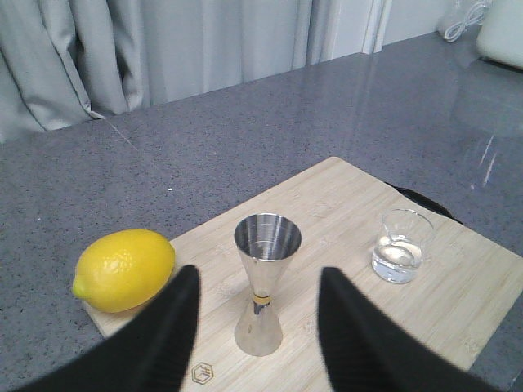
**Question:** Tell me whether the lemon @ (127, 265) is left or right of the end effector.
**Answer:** left

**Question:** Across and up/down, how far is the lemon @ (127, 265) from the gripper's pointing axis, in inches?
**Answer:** left: 4.1 inches and down: 4.2 inches

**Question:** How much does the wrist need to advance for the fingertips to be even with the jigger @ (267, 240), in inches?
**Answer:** about 6.4 inches

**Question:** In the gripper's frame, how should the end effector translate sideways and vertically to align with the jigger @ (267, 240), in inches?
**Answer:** right: 0.3 inches and down: 2.9 inches

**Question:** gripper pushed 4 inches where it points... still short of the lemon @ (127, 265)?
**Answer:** yes

